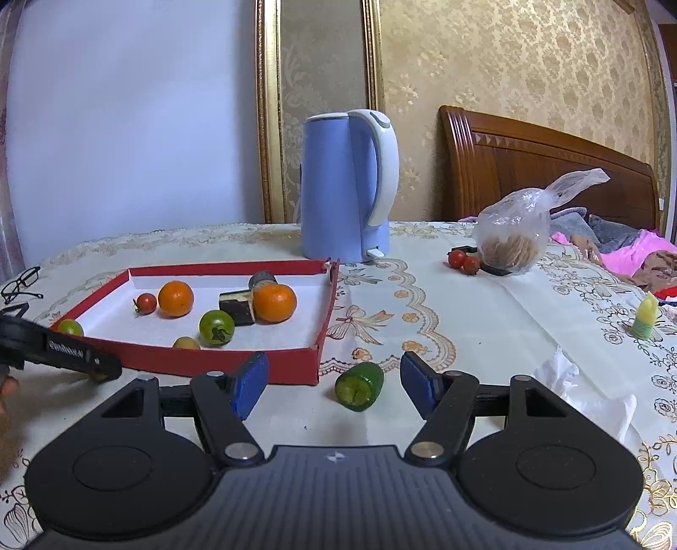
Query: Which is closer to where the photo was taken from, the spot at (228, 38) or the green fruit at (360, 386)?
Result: the green fruit at (360, 386)
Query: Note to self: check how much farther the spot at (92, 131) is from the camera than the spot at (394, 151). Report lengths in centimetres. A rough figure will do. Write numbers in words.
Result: forty-five centimetres
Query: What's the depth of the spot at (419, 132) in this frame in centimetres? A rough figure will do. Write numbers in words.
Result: one hundred one centimetres
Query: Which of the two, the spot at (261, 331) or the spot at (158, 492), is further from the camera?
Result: the spot at (261, 331)
